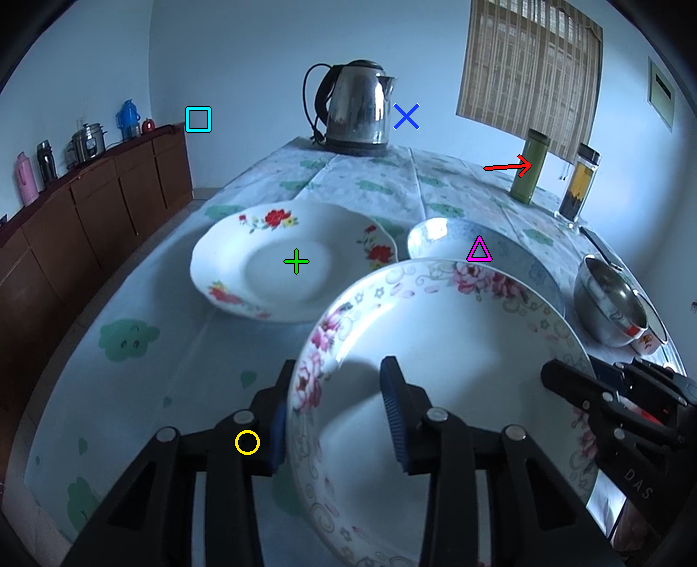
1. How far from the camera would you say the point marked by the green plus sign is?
Roughly 24.4 cm
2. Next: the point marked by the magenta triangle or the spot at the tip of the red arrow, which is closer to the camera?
The point marked by the magenta triangle
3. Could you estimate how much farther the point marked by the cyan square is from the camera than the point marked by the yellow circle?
Roughly 153.8 cm
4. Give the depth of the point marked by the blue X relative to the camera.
Roughly 145.8 cm
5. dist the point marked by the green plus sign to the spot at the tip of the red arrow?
Roughly 58.7 cm
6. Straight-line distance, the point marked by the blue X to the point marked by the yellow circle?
Roughly 194.1 cm
